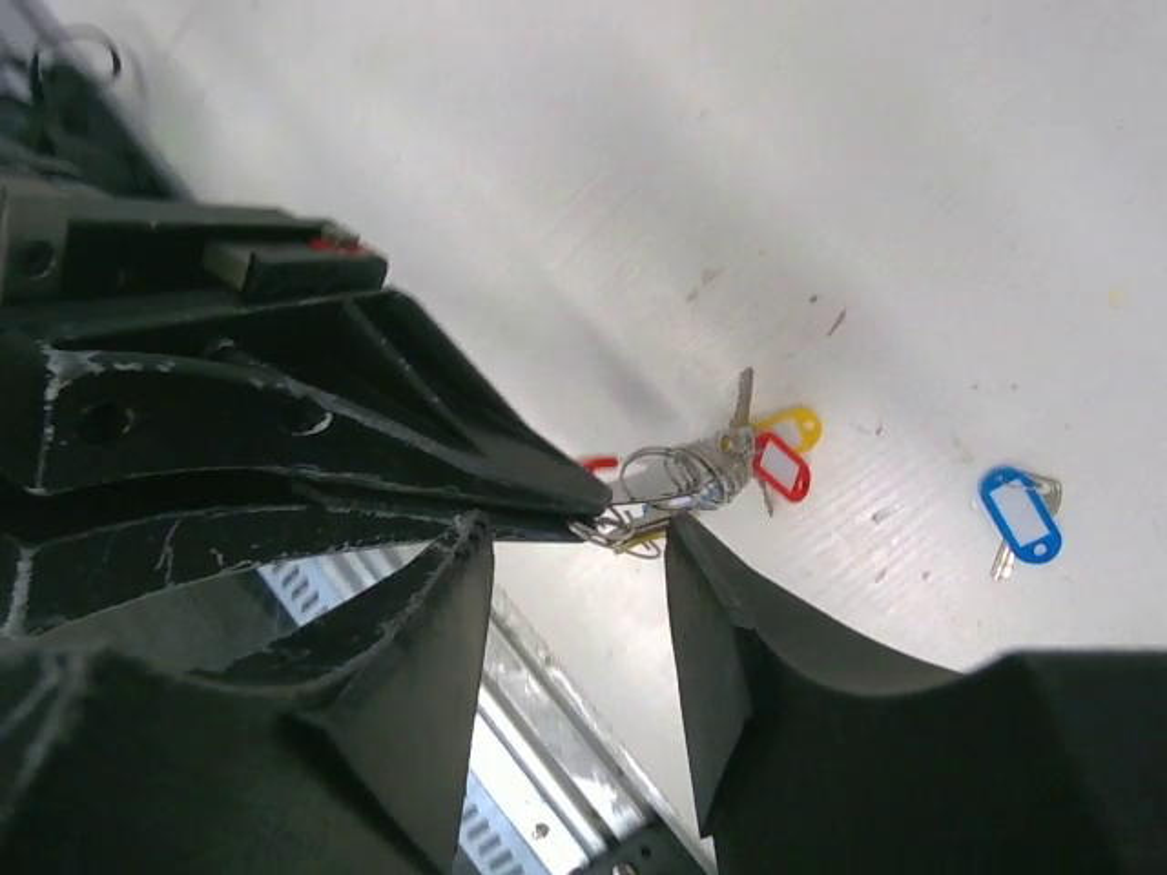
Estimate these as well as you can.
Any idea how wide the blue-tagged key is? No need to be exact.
For the blue-tagged key, the width is 2 cm.
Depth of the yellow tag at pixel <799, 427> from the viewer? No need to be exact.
Seen from the camera, the yellow tag at pixel <799, 427> lies at a depth of 36 cm.
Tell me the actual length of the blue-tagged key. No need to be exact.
In the real world, the longest dimension of the blue-tagged key is about 5 cm.
